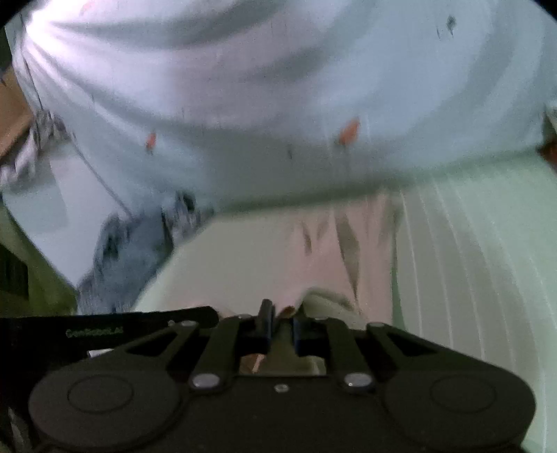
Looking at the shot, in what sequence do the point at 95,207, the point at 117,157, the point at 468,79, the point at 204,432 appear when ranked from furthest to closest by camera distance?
the point at 95,207
the point at 117,157
the point at 468,79
the point at 204,432

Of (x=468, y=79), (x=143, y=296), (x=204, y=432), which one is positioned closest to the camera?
(x=204, y=432)

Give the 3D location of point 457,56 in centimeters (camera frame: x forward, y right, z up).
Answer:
(27.1, 29.2, 31.0)

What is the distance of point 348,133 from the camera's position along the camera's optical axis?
43.3 cm

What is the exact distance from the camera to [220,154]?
549 millimetres

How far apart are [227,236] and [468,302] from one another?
0.53 m

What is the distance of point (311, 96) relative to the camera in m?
0.39

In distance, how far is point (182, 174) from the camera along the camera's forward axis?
2.187 ft

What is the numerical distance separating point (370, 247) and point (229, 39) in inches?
16.91

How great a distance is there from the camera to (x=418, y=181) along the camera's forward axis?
469 millimetres

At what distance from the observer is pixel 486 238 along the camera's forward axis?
0.977 feet

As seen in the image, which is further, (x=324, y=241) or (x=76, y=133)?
(x=76, y=133)

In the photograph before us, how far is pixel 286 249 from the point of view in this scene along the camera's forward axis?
48.8 centimetres

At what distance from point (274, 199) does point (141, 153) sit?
414 mm

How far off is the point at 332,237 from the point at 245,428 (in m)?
0.41

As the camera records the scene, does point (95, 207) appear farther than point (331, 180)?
Yes

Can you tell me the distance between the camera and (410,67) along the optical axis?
317 mm

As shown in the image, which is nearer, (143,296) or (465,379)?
(465,379)

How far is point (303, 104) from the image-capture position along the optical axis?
40.7 centimetres

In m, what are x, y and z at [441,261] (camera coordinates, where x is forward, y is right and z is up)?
(0.314, 0.223, -0.029)

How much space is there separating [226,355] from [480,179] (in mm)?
535

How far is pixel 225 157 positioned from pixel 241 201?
186 mm

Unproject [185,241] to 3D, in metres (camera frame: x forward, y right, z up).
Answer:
(0.711, -0.285, -0.001)
